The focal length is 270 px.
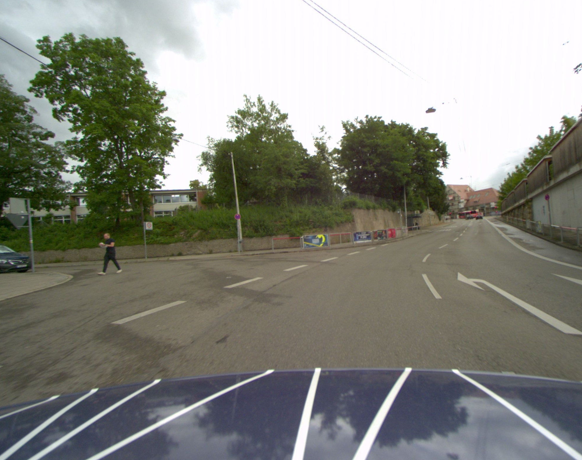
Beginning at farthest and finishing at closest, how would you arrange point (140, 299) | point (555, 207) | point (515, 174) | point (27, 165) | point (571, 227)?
1. point (515, 174)
2. point (27, 165)
3. point (555, 207)
4. point (571, 227)
5. point (140, 299)

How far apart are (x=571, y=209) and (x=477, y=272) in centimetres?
1519

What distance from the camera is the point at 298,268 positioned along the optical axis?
11366 mm

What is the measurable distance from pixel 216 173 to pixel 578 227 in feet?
101

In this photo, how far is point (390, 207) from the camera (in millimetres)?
38275

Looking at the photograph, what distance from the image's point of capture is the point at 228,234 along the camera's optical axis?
24440 millimetres

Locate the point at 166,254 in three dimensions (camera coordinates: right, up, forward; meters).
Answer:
(-10.64, -2.19, 24.59)

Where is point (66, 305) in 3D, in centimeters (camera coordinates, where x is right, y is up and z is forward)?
(-568, -194, 746)

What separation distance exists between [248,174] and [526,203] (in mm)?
33604

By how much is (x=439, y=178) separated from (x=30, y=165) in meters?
55.0

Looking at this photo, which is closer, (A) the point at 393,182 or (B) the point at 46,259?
(B) the point at 46,259

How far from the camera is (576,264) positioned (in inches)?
377

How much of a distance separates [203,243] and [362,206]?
16.4m

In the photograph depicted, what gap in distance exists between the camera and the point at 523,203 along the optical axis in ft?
108

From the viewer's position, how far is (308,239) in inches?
740

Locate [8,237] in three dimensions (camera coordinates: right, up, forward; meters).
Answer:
(-26.01, -0.72, 27.82)

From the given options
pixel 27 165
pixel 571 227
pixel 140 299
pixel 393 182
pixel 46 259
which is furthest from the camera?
pixel 393 182

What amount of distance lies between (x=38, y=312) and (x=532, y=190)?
135 ft

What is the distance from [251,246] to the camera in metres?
23.5

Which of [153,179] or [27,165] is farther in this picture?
[27,165]

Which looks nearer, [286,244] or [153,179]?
[286,244]

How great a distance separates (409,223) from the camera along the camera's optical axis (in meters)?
43.1

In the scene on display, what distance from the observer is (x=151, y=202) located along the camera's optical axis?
3093 centimetres
